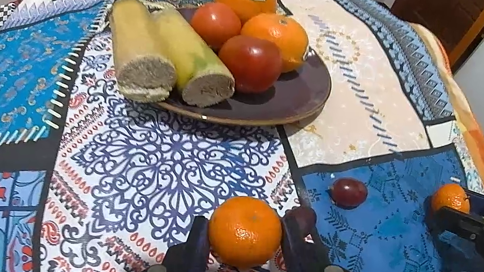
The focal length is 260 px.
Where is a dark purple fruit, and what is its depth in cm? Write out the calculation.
Position in the image: (349, 193)
Edge pixels: (348, 177), (348, 207)
Size in pixels = 207 - 177 = 30 px
Real size ~ 2.0 cm
Depth = focal length * real size / size in pixels = 260 * 2.0 / 30 = 17.3 cm
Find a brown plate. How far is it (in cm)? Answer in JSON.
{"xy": [300, 93], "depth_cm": 21.1}
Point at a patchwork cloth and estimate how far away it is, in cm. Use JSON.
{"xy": [85, 184], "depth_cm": 13.5}
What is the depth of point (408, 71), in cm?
25.7
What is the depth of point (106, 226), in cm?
12.5
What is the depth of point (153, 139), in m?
0.161
